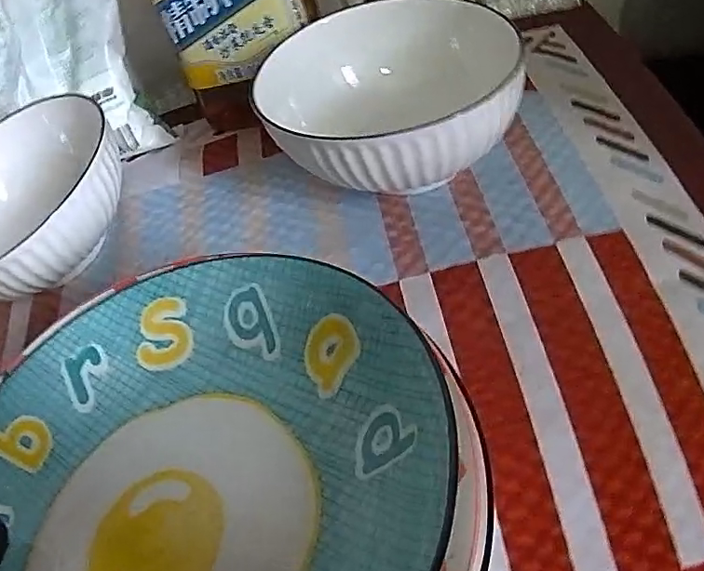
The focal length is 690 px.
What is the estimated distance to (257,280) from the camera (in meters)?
0.217

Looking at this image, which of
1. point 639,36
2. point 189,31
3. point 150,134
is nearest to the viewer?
point 189,31

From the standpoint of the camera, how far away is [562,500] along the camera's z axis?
20.7cm

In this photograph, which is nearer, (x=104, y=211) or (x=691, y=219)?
(x=691, y=219)

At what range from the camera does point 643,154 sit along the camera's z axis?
30.7 centimetres

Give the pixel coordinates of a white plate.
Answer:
[474,508]

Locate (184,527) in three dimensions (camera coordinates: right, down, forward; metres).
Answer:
(-0.050, 0.070, 0.189)

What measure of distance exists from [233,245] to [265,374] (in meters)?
0.127

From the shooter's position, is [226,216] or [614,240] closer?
[614,240]

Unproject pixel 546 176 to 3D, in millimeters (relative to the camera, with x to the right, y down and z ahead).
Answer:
(88, -53, 308)

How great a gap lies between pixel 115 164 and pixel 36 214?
6.5 cm

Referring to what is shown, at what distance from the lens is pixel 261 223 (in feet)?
1.079

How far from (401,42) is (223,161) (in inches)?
4.58

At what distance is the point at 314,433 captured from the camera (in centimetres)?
18.8

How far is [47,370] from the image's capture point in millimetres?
228

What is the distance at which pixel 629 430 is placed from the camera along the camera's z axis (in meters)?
0.219

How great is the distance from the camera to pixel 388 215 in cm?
31.2

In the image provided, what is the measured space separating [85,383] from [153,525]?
6.2cm
